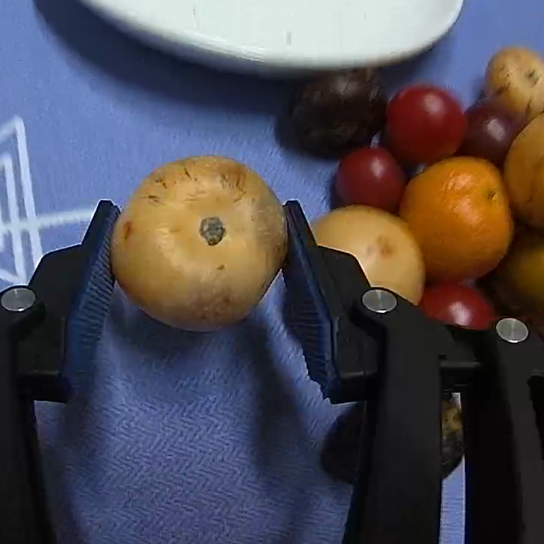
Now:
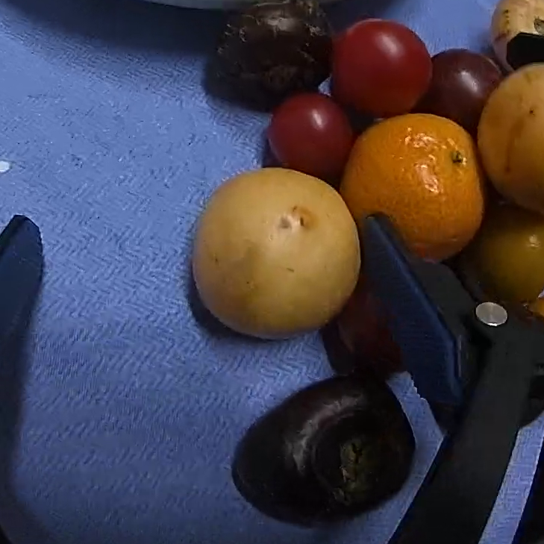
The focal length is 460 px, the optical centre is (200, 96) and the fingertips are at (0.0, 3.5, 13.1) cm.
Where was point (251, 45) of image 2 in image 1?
[322, 109]
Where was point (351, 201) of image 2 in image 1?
[414, 232]
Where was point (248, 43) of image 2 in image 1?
[320, 108]
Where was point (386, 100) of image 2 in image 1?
[431, 149]
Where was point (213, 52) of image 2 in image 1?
[286, 114]
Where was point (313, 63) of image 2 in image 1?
[371, 121]
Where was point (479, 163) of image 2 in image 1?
[508, 196]
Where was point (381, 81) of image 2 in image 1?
[427, 135]
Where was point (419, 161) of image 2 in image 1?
[462, 198]
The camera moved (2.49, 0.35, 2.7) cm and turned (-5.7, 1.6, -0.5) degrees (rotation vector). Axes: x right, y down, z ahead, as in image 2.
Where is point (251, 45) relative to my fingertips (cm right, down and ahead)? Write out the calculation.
Match in image 1: (322, 109)
Lens distortion: small
With the camera's turn undone = (322, 109) rotated by (5.7, -1.6, 0.5) degrees = (309, 64)
Shift in x = 309 - 251 = 58 px
Pixels from centre = 309 - 200 = 109 px
Depth = (focal length · move right - pixels from centre · move ahead) / shift = (460 · 2.49 - 109 · 2.7) / 58 = (1145.4 - 294.3) / 58 = 851.1 / 58 = 14.7 cm
Right of the camera = (x - centre x) · depth / focal length = (251 - 200) · 14.7 / 460 = 1.6 cm
Down from the camera = (y - centre y) · depth / focal length = (45 - 96) · 14.7 / 460 = -1.6 cm
Offset = (right, down, depth) - fingertips = (1.6, -1.6, 14.7) - (0.0, 3.5, 13.1) = (1.6, -5.1, 1.6) cm
Is that point where the fingertips would close? no
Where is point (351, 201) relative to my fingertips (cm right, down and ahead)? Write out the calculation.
Match in image 1: (414, 232)
Lens distortion: too large to triangulate
Depth by eye ≈ 12.0 cm
Right of the camera ≈ 4.2 cm
Down from the camera ≈ 2.9 cm
Offset = (right, down, depth) - fingertips = (4.2, 2.9, 12.0) - (0.0, 3.5, 13.1) = (4.2, -0.6, -1.1) cm
Is that point where the fingertips would close? maybe
